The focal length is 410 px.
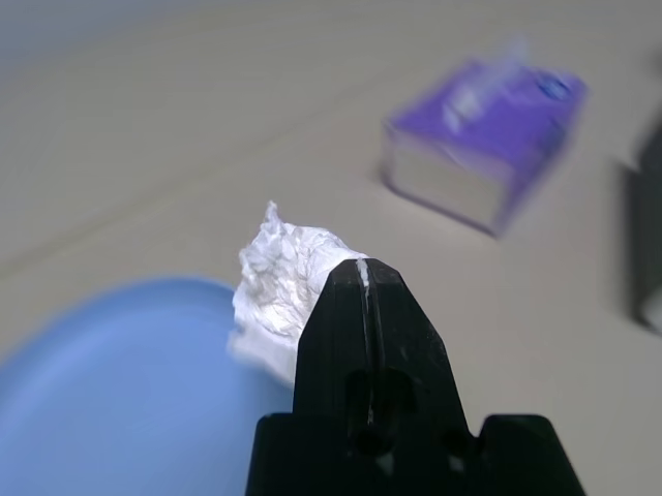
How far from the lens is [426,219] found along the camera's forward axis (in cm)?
31.3

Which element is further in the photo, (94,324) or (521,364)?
(94,324)

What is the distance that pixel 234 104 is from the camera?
19.90 inches

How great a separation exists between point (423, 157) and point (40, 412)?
0.964 feet

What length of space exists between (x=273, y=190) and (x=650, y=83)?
0.373 metres

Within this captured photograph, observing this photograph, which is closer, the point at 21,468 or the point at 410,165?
the point at 21,468

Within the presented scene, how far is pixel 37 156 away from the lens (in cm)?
50.3

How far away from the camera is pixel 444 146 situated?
0.275 m

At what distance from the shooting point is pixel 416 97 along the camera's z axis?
17.41 inches

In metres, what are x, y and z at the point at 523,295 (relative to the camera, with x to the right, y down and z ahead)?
(0.121, 0.028, 0.253)

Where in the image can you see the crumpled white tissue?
(283,290)

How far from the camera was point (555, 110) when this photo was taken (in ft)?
0.898

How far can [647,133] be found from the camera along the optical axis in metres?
0.337

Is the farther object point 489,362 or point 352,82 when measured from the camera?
point 352,82

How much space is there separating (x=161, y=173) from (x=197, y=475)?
12.40 inches

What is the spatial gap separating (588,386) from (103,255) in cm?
36.4

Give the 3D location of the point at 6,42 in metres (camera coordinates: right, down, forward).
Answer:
(-0.578, -0.371, 0.719)

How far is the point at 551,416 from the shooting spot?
0.664 ft
